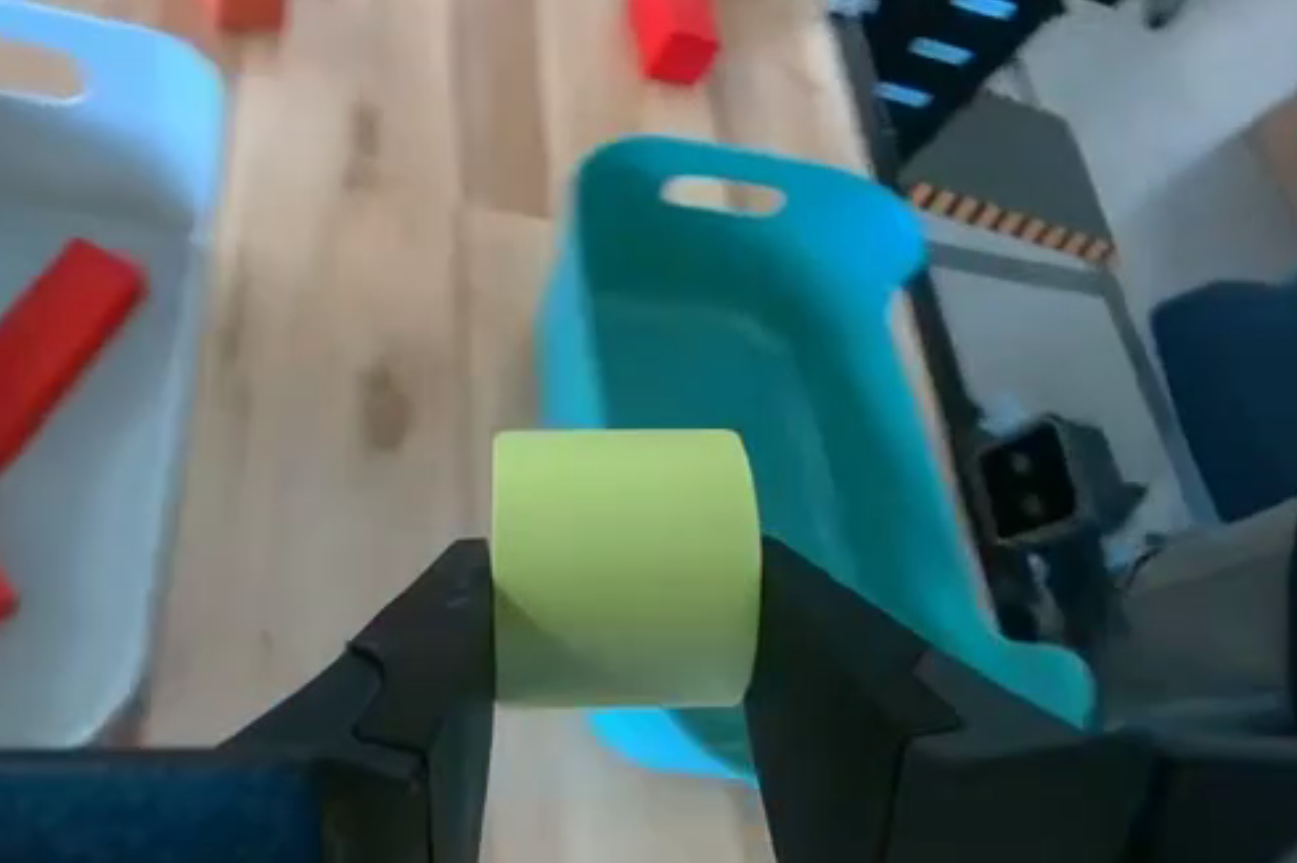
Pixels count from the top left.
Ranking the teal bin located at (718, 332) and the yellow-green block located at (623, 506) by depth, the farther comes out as the teal bin.
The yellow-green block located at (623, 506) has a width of 2.9cm.
